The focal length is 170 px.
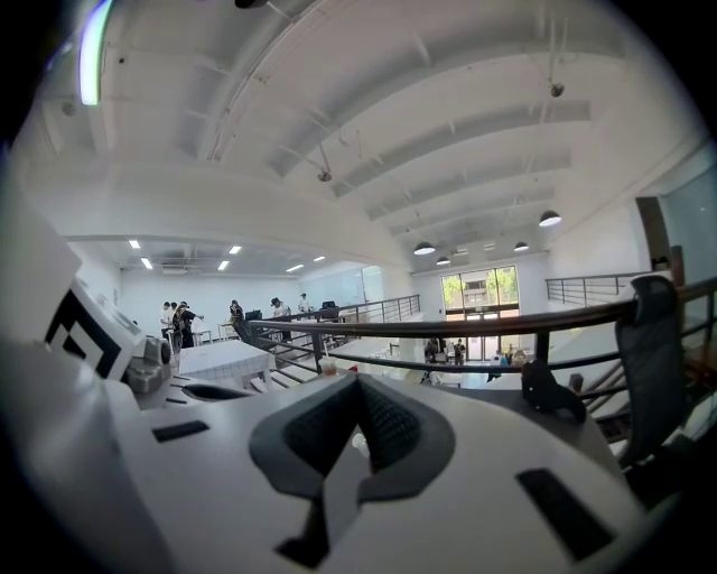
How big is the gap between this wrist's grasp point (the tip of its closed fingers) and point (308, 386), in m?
0.030

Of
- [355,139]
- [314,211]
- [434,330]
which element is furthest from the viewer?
[314,211]

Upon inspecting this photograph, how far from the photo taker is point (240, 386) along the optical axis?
211.9 centimetres

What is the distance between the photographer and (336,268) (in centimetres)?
574.9

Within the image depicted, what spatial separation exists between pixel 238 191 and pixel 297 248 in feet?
4.457

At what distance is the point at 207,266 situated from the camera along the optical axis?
14.204 ft

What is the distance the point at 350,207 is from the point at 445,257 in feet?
12.982

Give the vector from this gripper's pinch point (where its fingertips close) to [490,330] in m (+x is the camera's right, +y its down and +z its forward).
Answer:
(0.559, 0.121, 0.496)

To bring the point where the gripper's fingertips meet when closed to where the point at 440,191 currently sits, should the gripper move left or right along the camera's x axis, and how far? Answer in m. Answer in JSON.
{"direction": "right", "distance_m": 2.001}

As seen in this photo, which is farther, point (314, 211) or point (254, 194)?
point (314, 211)

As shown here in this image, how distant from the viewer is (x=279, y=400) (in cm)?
6.8

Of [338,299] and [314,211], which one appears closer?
[314,211]

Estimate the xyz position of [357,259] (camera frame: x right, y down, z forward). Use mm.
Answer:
(-42, -779, 4419)

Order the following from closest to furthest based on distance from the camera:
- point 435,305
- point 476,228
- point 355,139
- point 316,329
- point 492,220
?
point 316,329, point 355,139, point 492,220, point 476,228, point 435,305

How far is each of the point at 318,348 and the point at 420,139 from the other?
3.563m

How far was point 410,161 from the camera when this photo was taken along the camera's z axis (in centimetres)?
266.7

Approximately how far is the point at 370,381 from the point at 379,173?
3714 mm

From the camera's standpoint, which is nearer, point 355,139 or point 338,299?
point 355,139

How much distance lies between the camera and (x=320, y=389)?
0.084 metres

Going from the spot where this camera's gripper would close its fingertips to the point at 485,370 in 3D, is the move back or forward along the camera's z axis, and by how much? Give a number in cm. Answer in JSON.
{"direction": "forward", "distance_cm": 53.8}

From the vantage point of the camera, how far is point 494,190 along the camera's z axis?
3236 millimetres

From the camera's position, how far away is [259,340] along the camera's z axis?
211.5cm

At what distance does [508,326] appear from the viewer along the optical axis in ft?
1.826

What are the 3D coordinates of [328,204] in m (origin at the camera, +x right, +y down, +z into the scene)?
(-0.695, -1.911, 3.564)

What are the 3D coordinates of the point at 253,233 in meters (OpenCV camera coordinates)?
(-1.594, -0.834, 2.244)

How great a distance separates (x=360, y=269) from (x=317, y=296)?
1.817 meters

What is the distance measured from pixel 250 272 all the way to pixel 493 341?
9.086 meters
